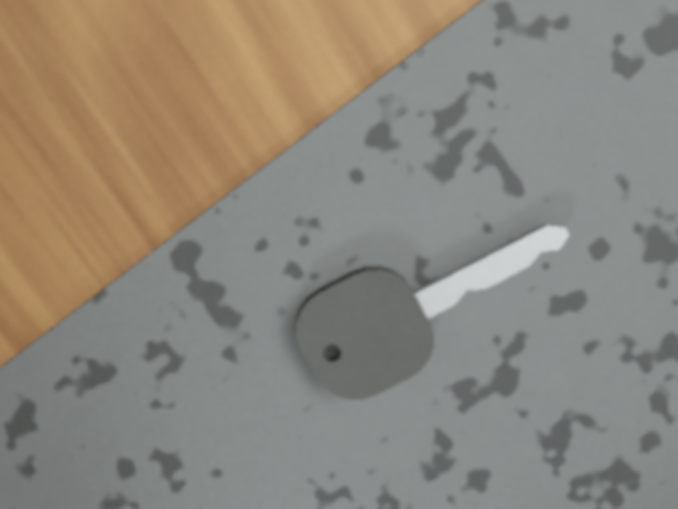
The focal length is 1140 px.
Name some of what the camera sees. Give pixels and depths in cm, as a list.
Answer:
- key (396, 317): 24.4 cm

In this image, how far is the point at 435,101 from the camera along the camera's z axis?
0.234m

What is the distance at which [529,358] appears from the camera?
0.253 metres

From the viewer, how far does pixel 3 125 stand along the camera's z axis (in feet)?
0.743

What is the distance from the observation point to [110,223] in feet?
0.771

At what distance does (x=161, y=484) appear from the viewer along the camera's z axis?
252 millimetres

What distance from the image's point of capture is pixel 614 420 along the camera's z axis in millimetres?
260

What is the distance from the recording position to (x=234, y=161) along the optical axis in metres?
0.234
